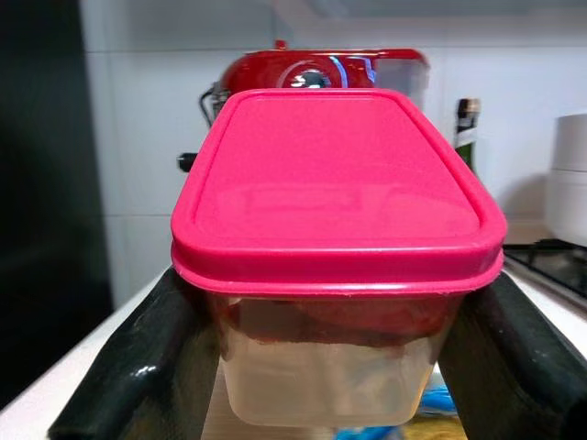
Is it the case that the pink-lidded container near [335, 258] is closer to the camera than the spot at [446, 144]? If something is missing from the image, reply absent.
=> yes
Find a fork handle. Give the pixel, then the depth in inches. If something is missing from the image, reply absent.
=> absent
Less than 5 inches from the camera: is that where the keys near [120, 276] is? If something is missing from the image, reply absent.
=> absent
